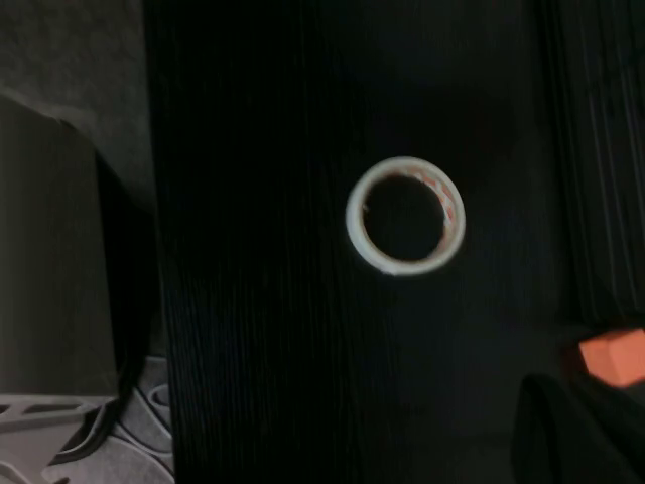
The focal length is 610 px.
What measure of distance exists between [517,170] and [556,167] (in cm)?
3.8

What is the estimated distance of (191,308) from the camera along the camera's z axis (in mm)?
450

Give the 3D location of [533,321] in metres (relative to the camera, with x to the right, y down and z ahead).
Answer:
(0.179, 0.055, 0.516)

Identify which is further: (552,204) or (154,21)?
(552,204)

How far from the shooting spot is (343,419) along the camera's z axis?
469 millimetres

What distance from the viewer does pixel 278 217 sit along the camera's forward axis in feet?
1.560

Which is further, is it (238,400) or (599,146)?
(599,146)

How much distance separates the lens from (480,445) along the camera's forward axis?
49.3 cm

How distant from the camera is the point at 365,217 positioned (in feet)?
1.623

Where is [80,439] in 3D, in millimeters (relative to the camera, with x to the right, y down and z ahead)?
(-450, 345, 1157)

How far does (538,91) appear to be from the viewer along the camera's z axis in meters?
0.543

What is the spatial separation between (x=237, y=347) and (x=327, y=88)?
0.721 ft

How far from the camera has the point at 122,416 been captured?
117.3cm

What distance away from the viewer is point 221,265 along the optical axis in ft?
1.508

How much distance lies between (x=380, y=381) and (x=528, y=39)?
12.92 inches

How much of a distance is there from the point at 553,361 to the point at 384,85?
0.890 ft

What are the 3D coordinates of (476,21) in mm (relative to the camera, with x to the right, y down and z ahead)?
(136, -204, 537)

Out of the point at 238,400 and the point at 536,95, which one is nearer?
the point at 238,400

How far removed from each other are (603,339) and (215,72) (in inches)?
15.02

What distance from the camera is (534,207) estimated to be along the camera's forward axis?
528 millimetres
